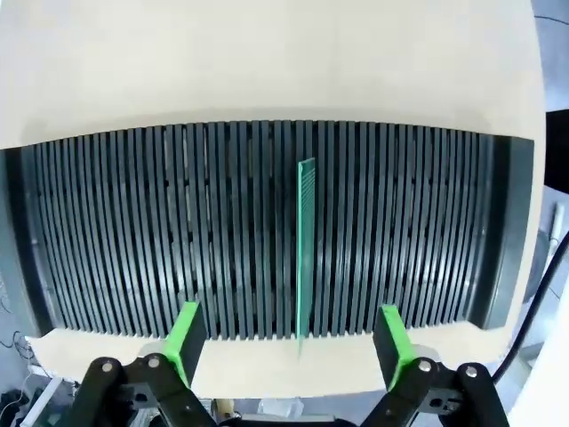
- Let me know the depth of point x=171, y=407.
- 0.076 metres
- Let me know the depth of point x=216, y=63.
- 0.228 metres
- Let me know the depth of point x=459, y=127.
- 0.249 metres
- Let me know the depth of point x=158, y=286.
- 0.248 metres
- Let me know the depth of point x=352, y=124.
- 0.224 metres
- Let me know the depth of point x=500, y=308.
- 0.242 metres
